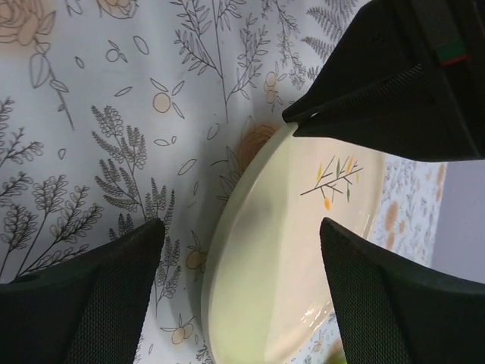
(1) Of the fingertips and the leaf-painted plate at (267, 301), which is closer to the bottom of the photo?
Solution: The leaf-painted plate at (267, 301).
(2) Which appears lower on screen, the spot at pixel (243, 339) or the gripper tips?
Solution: The spot at pixel (243, 339).
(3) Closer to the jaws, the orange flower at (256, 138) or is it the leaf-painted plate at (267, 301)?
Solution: The orange flower.
